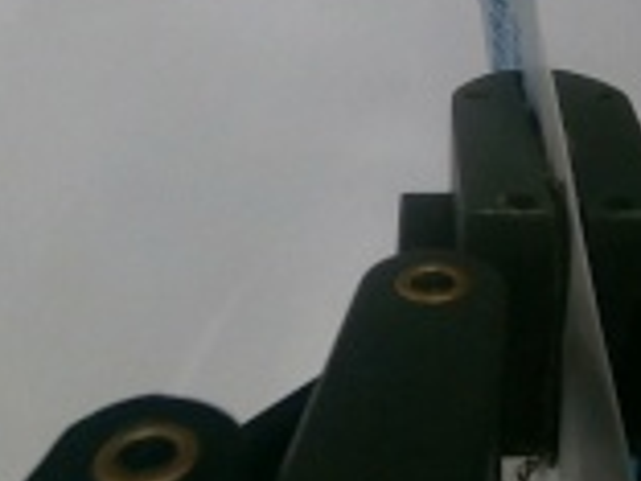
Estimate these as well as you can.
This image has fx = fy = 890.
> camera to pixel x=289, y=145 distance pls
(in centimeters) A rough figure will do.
25 cm
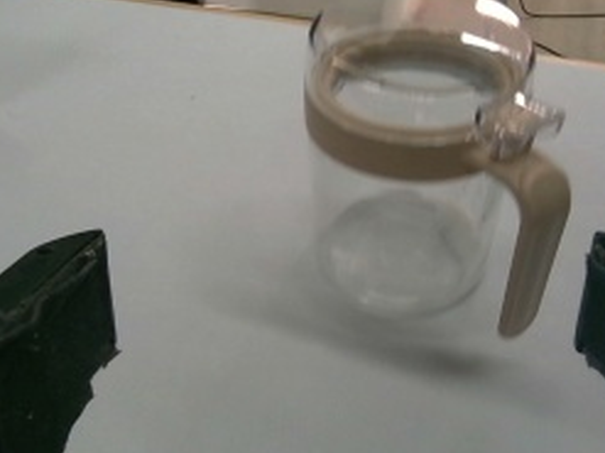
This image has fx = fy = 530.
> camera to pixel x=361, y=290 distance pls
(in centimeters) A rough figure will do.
24 cm
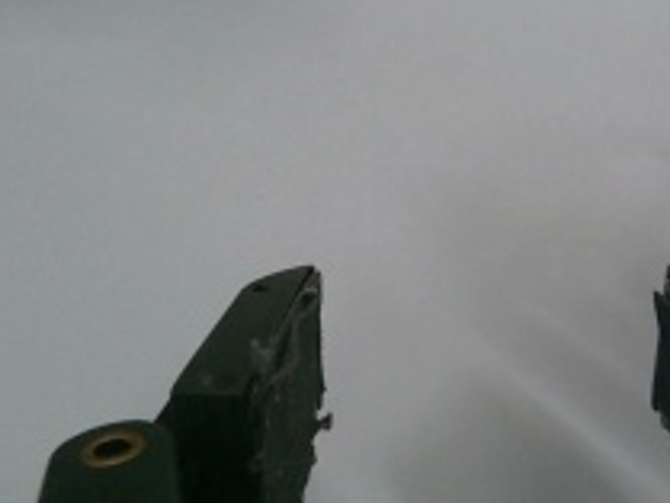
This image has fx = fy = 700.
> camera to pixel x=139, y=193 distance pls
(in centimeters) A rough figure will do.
19 cm
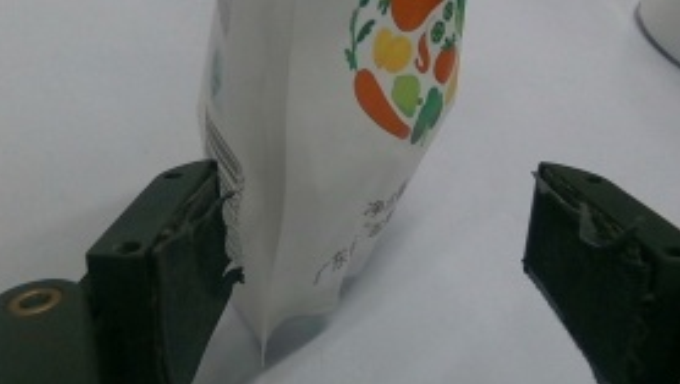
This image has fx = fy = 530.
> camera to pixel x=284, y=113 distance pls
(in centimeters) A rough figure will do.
9 cm
